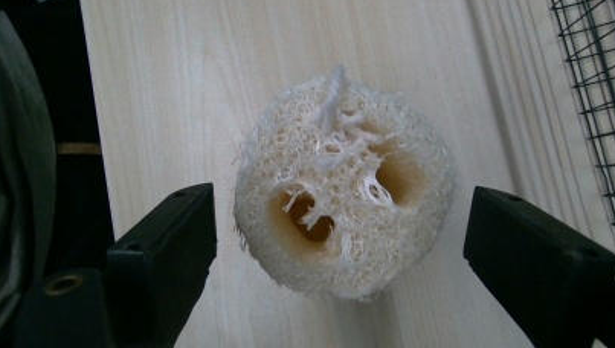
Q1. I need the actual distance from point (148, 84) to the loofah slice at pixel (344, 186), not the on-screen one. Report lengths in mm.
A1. Just about 147 millimetres.

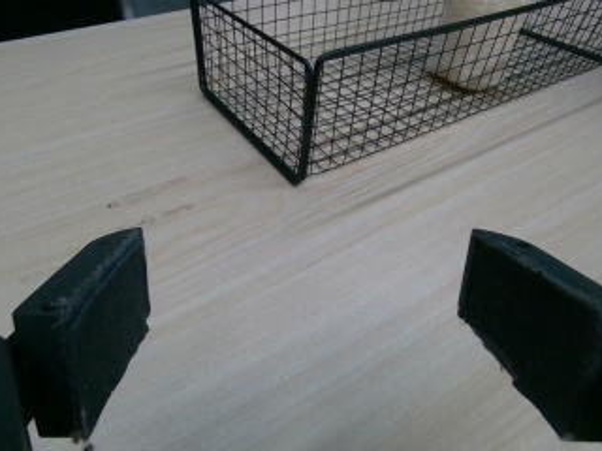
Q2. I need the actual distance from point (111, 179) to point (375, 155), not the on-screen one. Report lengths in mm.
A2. Just about 180 millimetres.

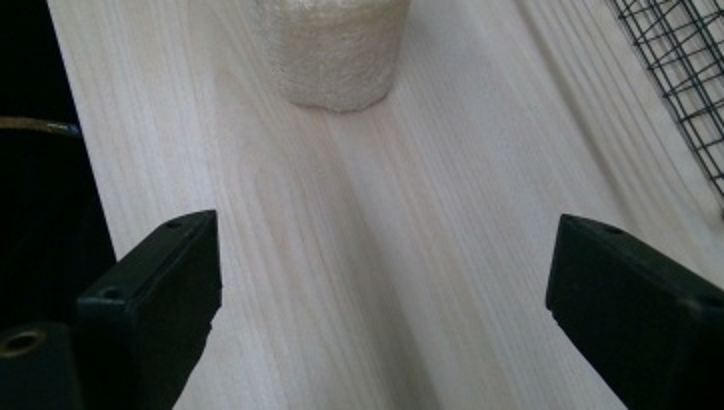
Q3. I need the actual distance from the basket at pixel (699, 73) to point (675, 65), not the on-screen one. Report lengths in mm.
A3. Just about 10 millimetres.

